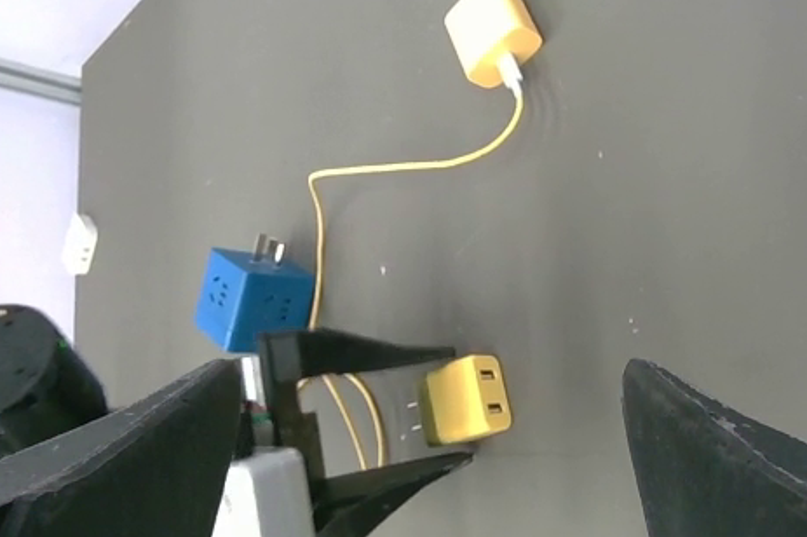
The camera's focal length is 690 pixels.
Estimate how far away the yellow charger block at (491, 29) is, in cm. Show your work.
Physical span: about 4.4 cm
Edge pixels: (455, 48), (527, 12)
Span in the image = sqrt((527 - 455)^2 + (48 - 12)^2) = 80 px
Distance from the camera = focal length * physical span / span in the image = 690 * 4.4 / 80 = 38.0 cm
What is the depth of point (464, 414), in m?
0.351
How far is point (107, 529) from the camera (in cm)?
9.0
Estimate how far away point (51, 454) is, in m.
0.091
